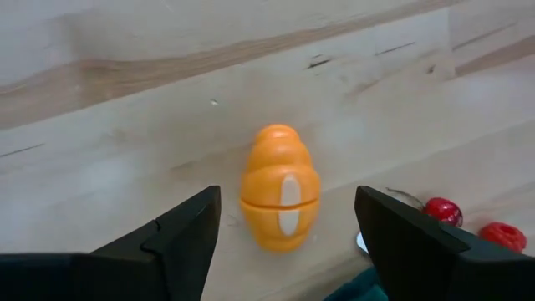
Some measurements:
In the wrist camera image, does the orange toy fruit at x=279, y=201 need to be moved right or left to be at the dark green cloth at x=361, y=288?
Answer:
right
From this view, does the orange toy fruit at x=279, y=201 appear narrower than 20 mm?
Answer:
No.
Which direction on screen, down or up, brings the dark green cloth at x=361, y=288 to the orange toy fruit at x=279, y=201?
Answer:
up
